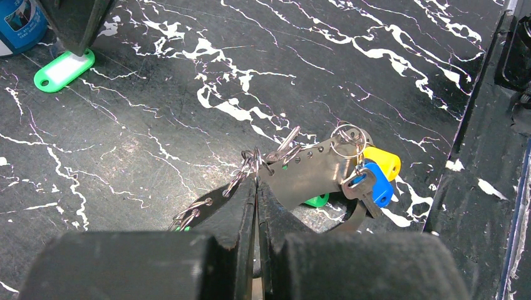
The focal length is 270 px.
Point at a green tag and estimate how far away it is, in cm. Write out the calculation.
Location: (67, 67)
Edge pixels: (38, 87), (90, 50)
Size in the image = √((90 − 38)² + (87 − 50)²) = 64 px
True size ≈ 4.8 cm
Distance from the camera = focal length × true size ÷ size in the image = 270 × 4.8 ÷ 64 = 20.2 cm
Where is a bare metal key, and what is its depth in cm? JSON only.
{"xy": [356, 190], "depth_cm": 18.2}
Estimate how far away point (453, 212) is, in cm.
22.7
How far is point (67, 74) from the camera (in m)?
0.21
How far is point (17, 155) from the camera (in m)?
0.19
